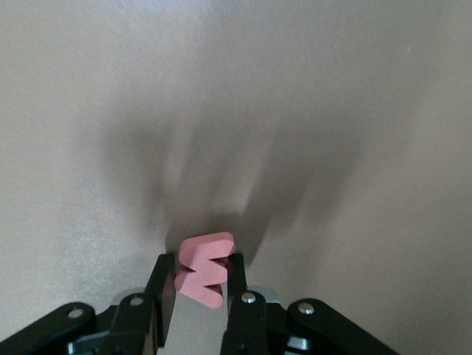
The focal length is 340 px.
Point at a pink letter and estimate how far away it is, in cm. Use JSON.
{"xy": [205, 269], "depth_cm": 14.8}
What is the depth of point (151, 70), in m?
0.14
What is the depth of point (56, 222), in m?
0.15
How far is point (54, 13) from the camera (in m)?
0.13
